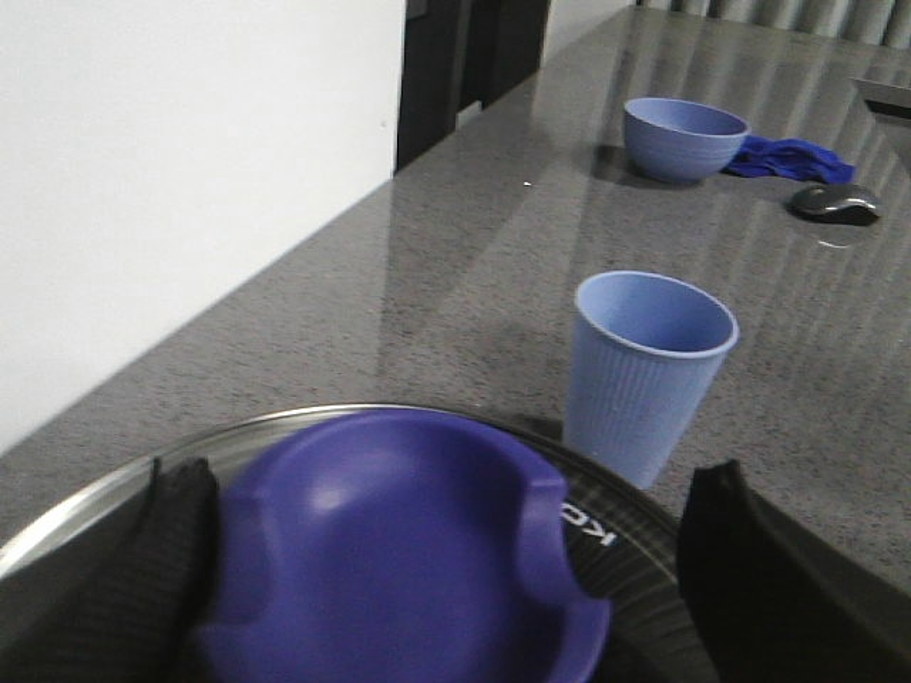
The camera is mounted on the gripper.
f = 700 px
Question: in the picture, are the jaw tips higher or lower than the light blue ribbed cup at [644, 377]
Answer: lower

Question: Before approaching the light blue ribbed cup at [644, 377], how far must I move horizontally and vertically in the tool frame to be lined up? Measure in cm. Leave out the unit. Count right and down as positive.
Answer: (9.6, 8.0)

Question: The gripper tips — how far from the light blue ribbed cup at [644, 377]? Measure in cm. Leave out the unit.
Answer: 25.0

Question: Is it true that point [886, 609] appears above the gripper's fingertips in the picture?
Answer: no

